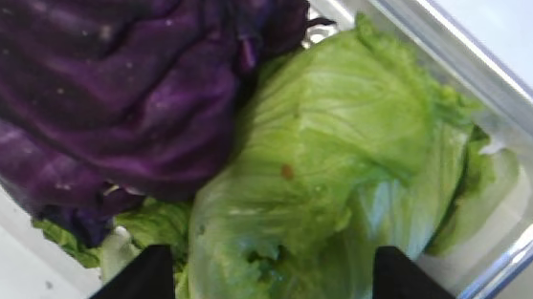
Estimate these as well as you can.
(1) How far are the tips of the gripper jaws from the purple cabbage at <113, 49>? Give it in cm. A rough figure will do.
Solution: The separation between the fingertips and the purple cabbage at <113, 49> measures 7 cm.
